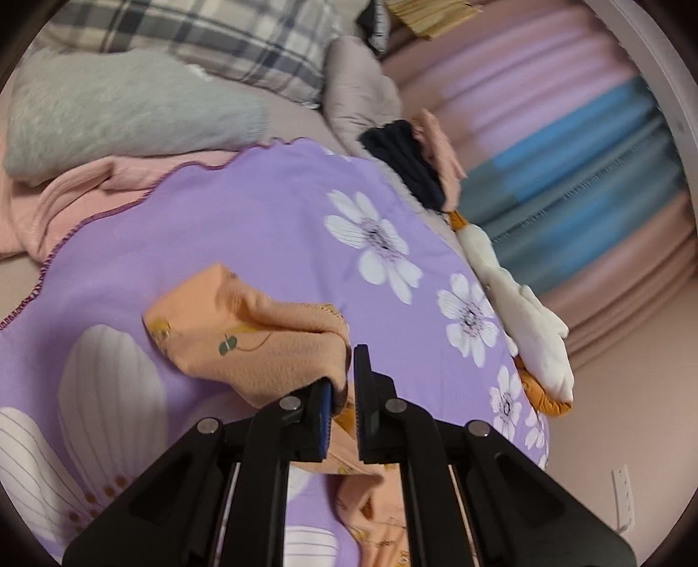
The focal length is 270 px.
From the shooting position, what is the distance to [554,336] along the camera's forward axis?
2.134 feet

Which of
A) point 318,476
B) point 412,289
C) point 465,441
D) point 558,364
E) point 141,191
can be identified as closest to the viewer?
point 465,441

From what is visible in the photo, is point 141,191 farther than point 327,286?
No

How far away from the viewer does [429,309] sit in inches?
19.51

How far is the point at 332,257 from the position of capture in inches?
12.45

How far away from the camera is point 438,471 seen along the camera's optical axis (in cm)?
4.8

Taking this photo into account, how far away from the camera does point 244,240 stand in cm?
21.3

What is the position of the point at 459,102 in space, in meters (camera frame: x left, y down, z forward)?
(-0.557, -0.932, 1.052)

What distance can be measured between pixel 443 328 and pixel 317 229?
335mm

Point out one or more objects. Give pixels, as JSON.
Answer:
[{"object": "sleeve", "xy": [244, 331]}]

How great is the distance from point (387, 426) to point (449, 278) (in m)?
0.59

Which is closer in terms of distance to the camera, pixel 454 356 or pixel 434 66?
pixel 454 356

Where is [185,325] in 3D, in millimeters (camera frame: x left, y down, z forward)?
(89, 22, 124)

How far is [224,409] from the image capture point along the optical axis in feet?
0.42

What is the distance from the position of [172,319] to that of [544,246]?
1.57 m

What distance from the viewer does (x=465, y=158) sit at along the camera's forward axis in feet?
3.85

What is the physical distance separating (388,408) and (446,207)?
665 mm

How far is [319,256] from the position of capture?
295mm
